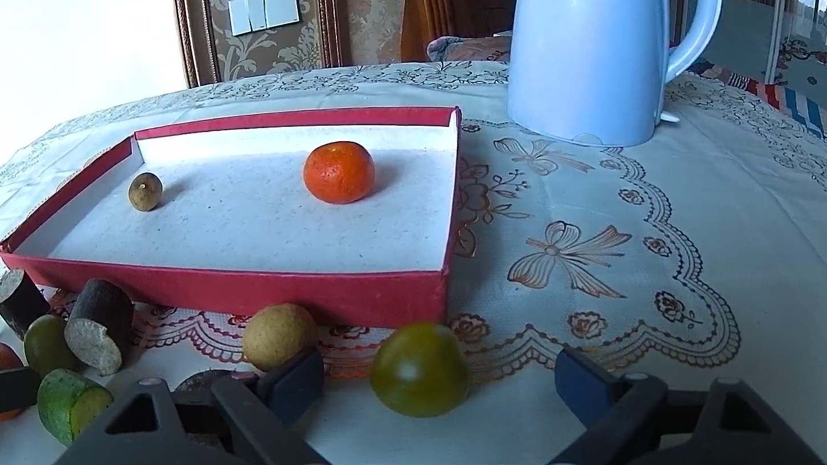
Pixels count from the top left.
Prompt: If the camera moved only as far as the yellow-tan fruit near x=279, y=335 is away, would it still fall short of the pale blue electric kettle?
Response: Yes

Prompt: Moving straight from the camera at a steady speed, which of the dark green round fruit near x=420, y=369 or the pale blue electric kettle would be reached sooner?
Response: The dark green round fruit

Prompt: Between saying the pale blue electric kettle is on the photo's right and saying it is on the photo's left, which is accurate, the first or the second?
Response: The first

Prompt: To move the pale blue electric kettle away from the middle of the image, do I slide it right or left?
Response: Right

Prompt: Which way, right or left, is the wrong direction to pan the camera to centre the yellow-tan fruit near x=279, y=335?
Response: Right

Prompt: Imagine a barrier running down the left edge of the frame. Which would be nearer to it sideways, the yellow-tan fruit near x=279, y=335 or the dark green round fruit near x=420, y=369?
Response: The yellow-tan fruit

